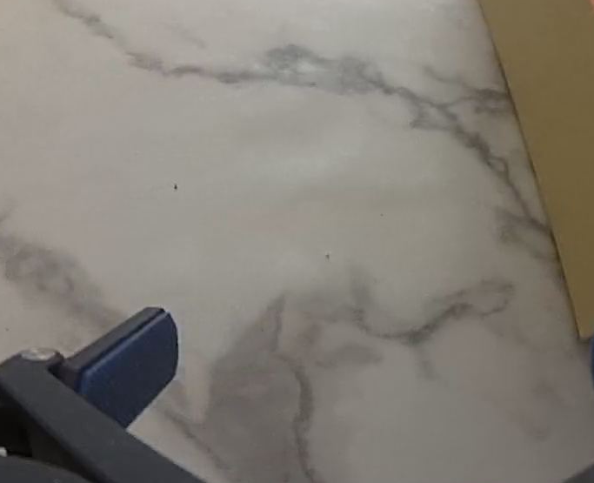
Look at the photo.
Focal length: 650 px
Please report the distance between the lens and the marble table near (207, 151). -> approximately 34cm
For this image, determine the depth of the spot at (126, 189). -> approximately 33cm
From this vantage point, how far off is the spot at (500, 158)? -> approximately 34cm
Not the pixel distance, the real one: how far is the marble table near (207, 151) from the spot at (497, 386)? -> approximately 19cm
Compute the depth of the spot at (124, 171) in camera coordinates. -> approximately 33cm
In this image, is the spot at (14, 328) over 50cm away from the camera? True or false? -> false
